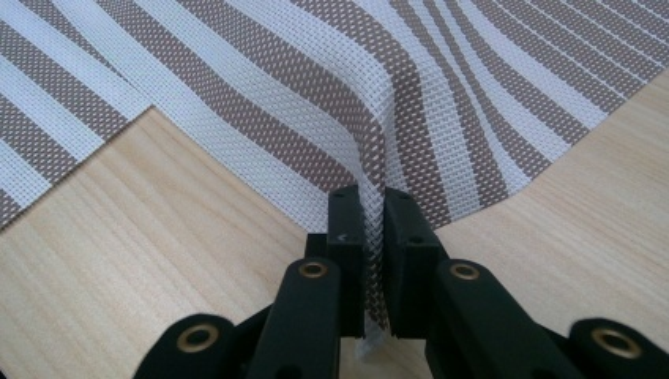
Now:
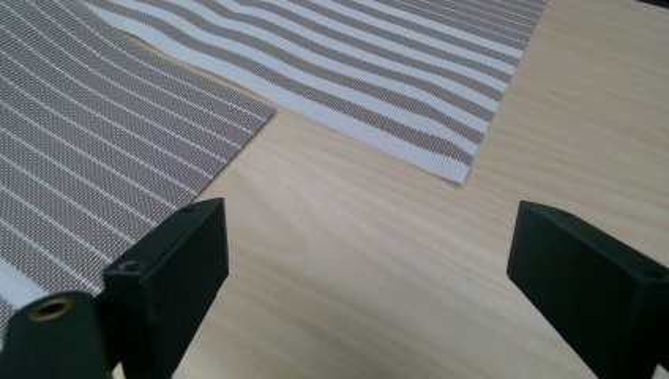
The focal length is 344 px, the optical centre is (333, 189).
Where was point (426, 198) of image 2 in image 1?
out of view
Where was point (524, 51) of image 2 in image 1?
out of view
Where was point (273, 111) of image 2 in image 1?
out of view
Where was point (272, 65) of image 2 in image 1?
out of view
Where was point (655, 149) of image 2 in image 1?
out of view
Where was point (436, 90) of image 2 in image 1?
out of view
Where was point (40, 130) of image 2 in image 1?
out of view
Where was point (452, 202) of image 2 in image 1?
out of view
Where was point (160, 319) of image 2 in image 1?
on the gripper
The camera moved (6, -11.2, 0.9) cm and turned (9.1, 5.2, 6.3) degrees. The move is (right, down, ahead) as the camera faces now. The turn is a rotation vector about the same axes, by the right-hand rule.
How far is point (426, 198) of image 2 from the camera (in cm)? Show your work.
Match in image 1: out of view, so can't triangulate
Depth by eye ≈ 19.4 cm
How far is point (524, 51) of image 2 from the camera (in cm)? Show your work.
Match in image 1: out of view, so can't triangulate
Depth by eye ≈ 27.4 cm
